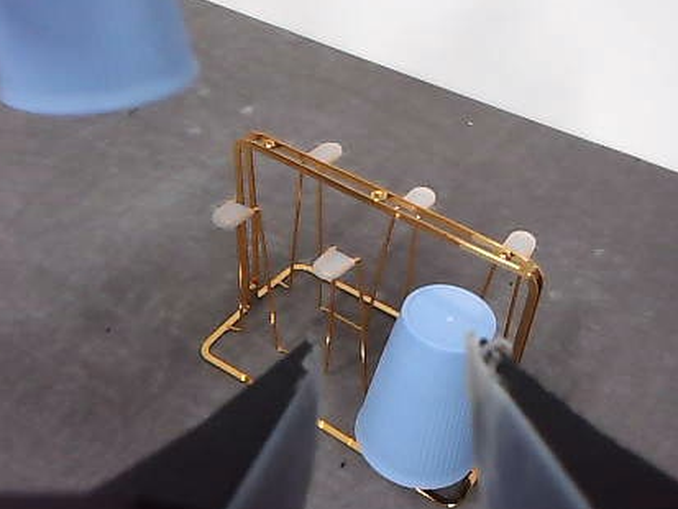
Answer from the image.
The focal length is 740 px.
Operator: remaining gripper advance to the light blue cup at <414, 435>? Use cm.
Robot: 24.1 centimeters
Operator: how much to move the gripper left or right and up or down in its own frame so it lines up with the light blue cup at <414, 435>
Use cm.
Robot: 0.5 centimeters to the right, 20.4 centimeters down
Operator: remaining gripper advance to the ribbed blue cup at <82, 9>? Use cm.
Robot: 10.0 centimeters
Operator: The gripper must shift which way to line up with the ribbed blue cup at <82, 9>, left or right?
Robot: Left
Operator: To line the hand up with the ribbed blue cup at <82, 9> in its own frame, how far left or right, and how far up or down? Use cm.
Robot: 9.0 centimeters to the left, 5.1 centimeters up
